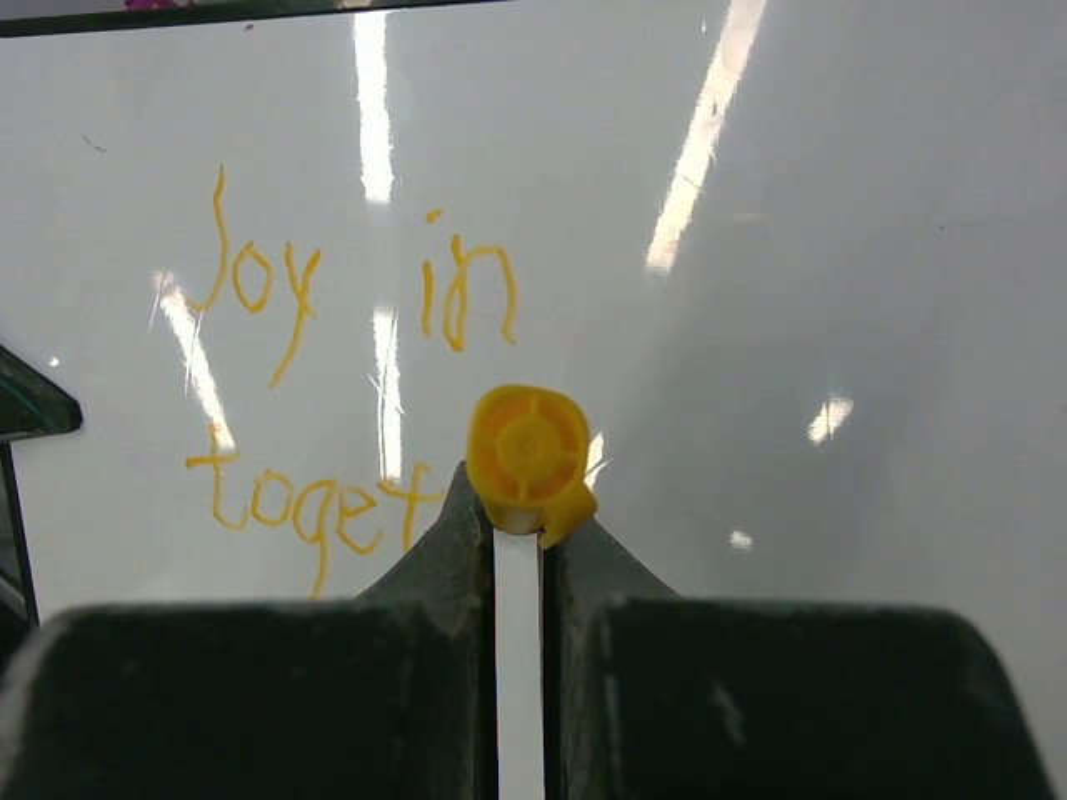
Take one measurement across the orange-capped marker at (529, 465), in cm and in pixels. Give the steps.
Actual size ≈ 1.3 cm
Edge pixels: (469, 472), (585, 460)
Size in pixels = √((585 − 469)² + (472 − 460)²) = 117 px
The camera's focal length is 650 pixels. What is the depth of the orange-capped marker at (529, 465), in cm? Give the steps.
Distance from the camera = focal length × actual size / size in pixels = 650 × 1.3 / 117 = 7.2 cm
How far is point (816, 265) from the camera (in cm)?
17.8
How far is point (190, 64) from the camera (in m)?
0.22
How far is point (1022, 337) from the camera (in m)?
0.17
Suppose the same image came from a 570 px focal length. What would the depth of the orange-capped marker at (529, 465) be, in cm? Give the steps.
Distance from the camera = focal length × actual size / size in pixels = 570 × 1.3 / 117 = 6.3 cm
